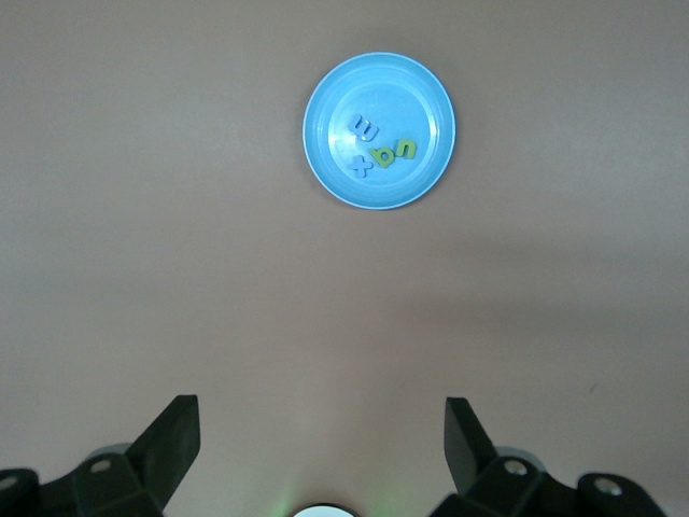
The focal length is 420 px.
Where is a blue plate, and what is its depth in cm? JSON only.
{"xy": [379, 119], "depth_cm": 56.2}
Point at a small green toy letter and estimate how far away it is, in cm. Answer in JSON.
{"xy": [383, 155], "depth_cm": 57.0}
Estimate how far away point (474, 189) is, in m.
0.574
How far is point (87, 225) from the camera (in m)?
0.627
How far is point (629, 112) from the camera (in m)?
0.541
